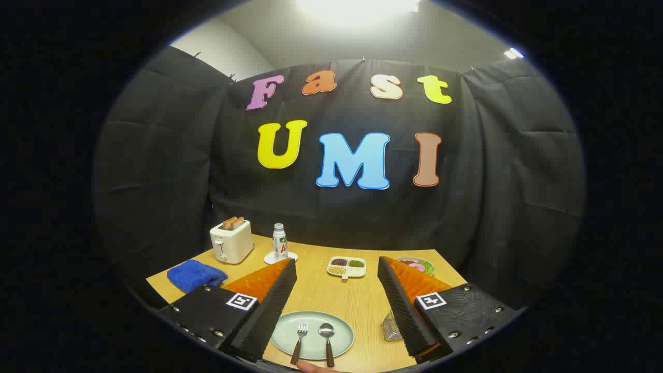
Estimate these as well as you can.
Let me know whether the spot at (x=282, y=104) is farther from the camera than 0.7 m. yes
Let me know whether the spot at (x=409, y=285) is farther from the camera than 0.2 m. no
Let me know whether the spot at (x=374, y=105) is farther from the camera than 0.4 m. yes
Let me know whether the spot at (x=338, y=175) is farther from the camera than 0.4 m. yes
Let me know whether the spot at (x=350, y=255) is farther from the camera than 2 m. no
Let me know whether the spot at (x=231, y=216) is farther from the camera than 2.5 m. no
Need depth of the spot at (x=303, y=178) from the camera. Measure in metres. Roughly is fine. 0.91
